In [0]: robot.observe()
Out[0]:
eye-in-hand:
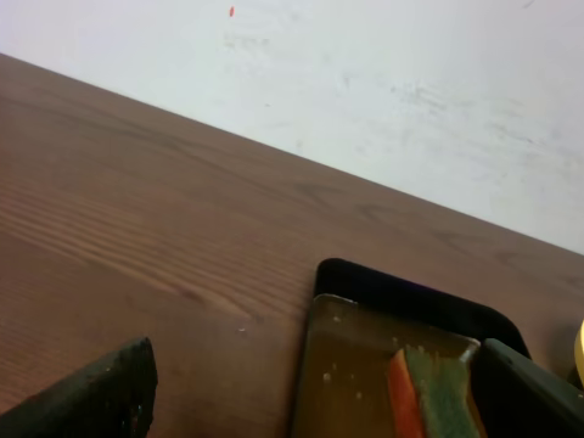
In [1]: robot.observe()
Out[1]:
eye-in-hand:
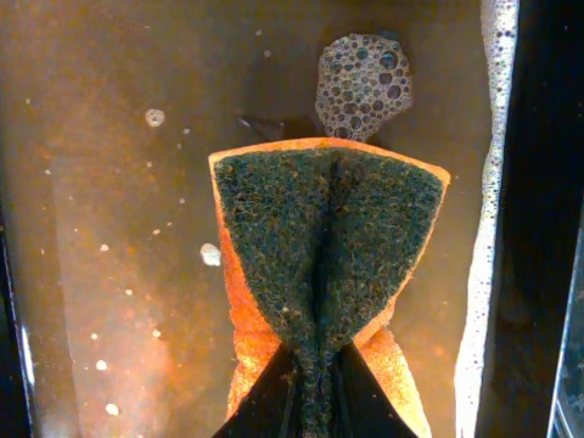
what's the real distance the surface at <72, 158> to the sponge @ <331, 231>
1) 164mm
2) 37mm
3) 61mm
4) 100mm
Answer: 4) 100mm
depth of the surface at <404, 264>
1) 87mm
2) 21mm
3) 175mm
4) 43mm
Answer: 1) 87mm
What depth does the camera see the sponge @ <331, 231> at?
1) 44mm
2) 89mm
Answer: 2) 89mm
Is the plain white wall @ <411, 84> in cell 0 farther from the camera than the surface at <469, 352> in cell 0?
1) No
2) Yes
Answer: 2) Yes
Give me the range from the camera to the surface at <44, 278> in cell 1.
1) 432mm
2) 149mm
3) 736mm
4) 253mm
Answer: 2) 149mm
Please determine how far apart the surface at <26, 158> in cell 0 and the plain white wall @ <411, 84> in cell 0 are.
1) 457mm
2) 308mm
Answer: 1) 457mm
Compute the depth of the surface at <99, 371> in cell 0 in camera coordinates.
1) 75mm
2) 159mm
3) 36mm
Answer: 1) 75mm
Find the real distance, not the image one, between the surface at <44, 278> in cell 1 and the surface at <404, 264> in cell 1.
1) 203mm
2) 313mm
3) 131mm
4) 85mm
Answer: 3) 131mm
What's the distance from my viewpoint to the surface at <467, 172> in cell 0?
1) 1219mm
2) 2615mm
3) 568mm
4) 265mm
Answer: 3) 568mm
